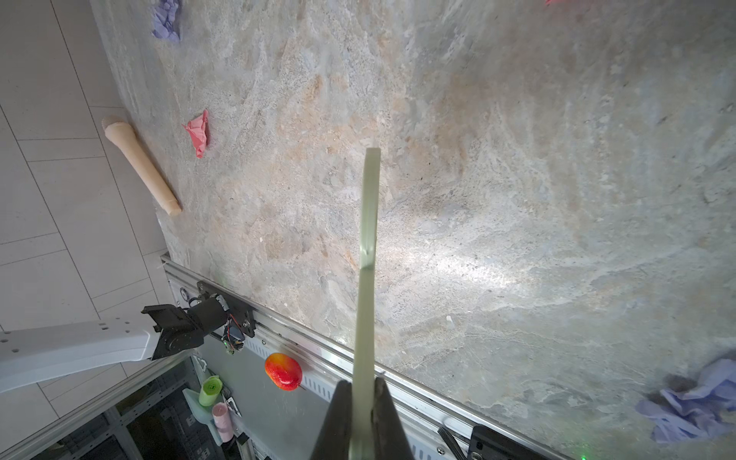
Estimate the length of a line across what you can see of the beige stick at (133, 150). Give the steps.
Real size: about 24.3 cm
Opposite edges: (107, 117), (181, 212)
Size in the image = sqrt((181 - 107)^2 + (212 - 117)^2) = 120 px
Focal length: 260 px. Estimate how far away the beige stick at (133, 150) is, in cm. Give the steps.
Depth = focal length * real size / size in the image = 260 * 24.3 / 120 = 52.6 cm
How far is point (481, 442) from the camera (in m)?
0.282
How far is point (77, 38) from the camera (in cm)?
54.8
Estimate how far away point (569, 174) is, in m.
0.180
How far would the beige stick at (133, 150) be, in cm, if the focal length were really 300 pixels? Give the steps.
Depth = focal length * real size / size in the image = 300 * 24.3 / 120 = 60.8 cm
